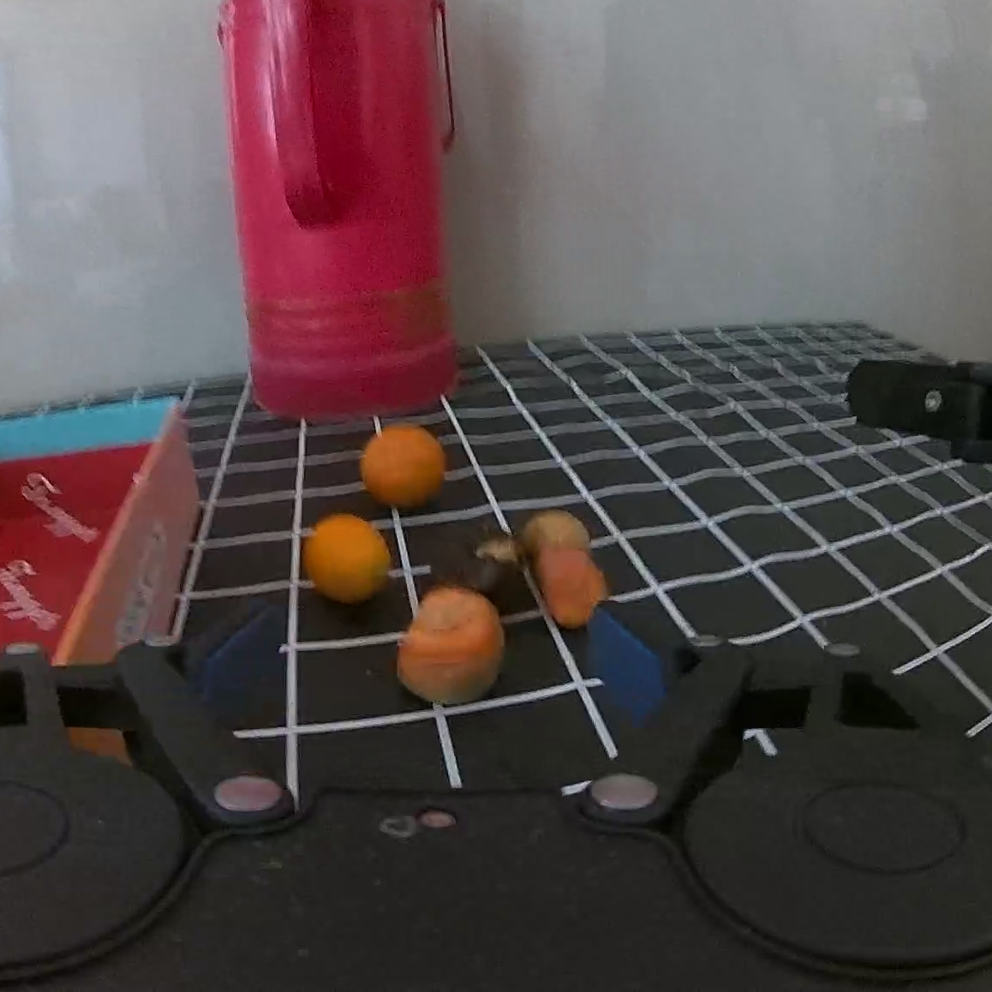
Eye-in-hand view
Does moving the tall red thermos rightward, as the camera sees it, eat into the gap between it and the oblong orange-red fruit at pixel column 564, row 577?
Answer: Yes
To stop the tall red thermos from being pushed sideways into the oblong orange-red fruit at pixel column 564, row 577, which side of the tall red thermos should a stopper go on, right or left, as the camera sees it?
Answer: Right
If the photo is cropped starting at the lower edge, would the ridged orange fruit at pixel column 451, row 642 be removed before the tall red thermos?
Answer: Yes
